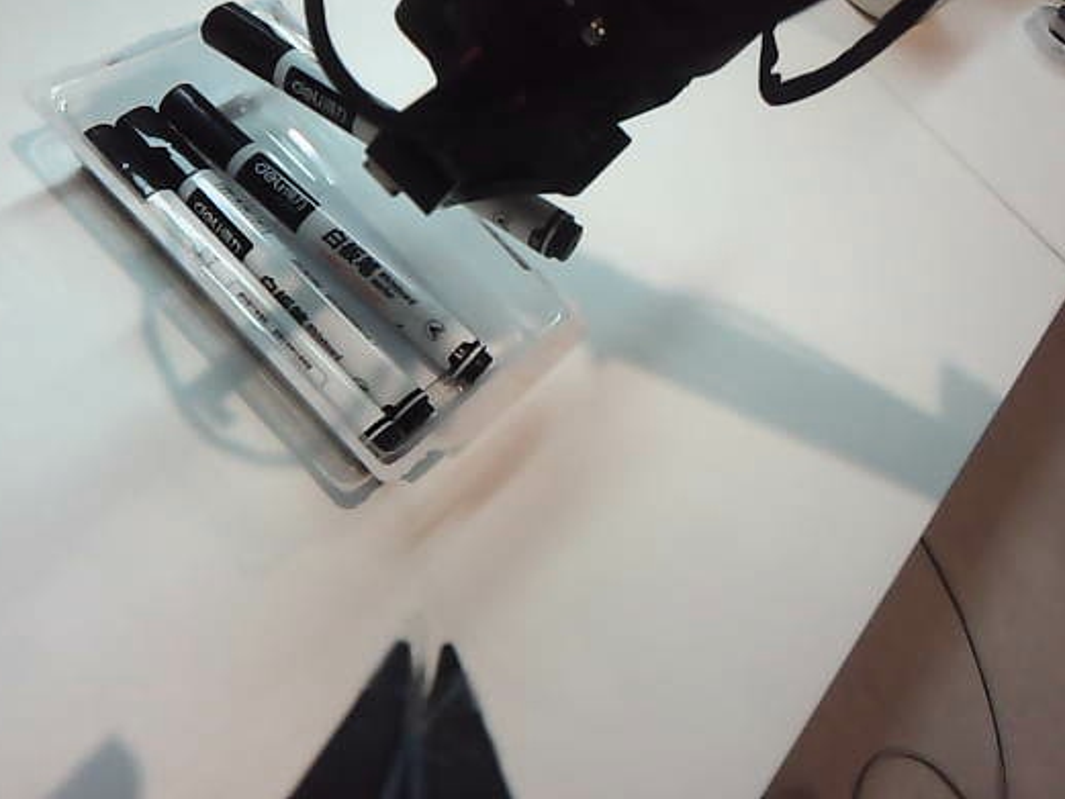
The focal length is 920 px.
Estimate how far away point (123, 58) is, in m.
0.32
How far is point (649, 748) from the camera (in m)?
0.29
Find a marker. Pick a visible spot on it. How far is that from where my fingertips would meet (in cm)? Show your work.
Where the fingertips would meet: pixel (419, 682), depth ≈ 9.5 cm
Marker: pixel (313, 227), depth ≈ 31.8 cm
Forward = object depth − fingertip depth = 31.8 − 9.5 = 22.3 cm
Right of the fingertips ≈ -5.8 cm
Down from the fingertips ≈ -6.7 cm
Straight-line distance = √(forward² + right² + down²) = √(22.3² + (-5.8)² + (-6.7)²) = 24.0 cm
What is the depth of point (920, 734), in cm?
121.4
